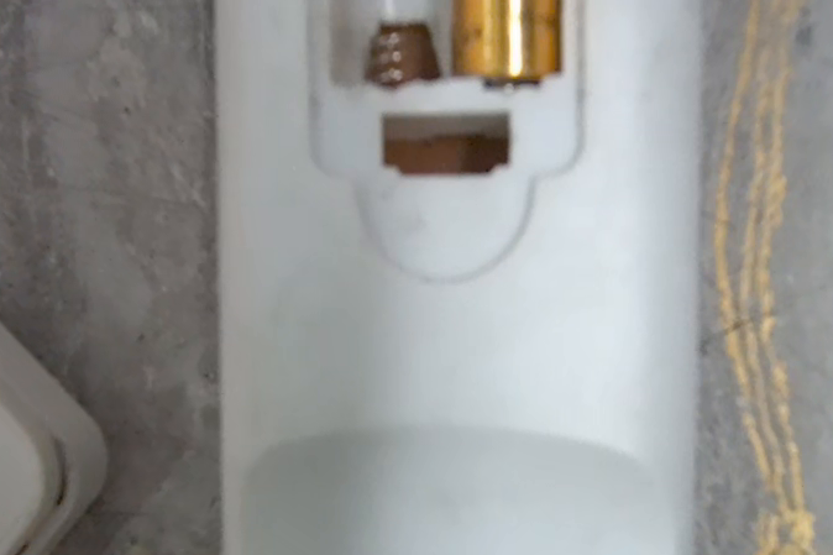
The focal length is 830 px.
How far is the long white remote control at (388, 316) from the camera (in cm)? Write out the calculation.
Actual span ≈ 4.5 cm
Opposite edges: (220, 316), (696, 316)
Span in pixels = 696 - 220 = 476 px
Depth = focal length · actual span / span in pixels = 830 · 4.5 / 476 = 7.8 cm
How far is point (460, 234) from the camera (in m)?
0.077
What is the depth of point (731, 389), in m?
0.105
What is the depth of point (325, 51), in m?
0.079
